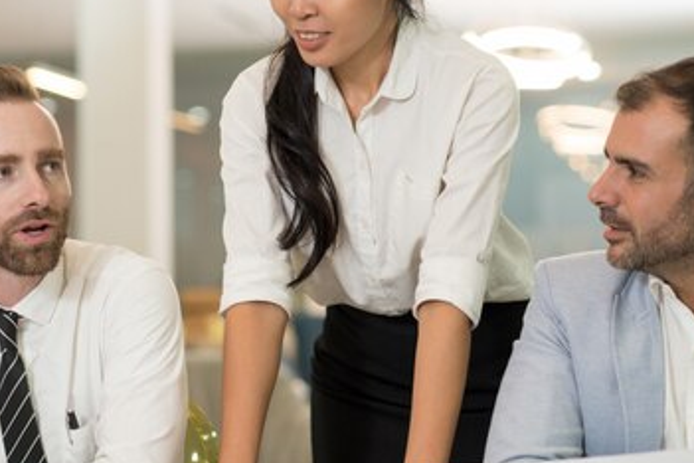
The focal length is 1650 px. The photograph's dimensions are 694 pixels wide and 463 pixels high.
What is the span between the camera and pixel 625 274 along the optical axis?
2.27m

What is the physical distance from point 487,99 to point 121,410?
2.29 ft

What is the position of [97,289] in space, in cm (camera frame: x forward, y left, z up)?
(251, 38, -9)

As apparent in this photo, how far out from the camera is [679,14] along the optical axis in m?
13.6

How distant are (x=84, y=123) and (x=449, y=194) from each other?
20.8 ft

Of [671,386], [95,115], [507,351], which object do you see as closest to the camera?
[671,386]

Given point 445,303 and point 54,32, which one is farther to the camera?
point 54,32

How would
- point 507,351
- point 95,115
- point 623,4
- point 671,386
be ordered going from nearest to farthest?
point 671,386
point 507,351
point 95,115
point 623,4

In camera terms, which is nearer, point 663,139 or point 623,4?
point 663,139

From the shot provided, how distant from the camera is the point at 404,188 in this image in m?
2.46

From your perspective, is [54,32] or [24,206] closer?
[24,206]

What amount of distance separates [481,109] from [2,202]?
716 millimetres

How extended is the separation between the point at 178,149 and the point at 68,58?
1.48m

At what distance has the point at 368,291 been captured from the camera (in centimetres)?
256

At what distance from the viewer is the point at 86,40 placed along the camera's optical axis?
8.50 metres

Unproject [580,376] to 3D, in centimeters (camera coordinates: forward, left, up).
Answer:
(221, -31, -19)

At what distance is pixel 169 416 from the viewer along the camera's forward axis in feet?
7.80

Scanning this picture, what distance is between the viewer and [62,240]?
2470 mm

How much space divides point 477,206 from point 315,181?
24 cm

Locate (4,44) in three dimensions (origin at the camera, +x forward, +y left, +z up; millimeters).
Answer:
(14112, 2928, 1600)

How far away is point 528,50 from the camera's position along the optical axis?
36.1 feet

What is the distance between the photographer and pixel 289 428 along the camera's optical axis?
5.04 m

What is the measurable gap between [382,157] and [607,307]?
0.44m
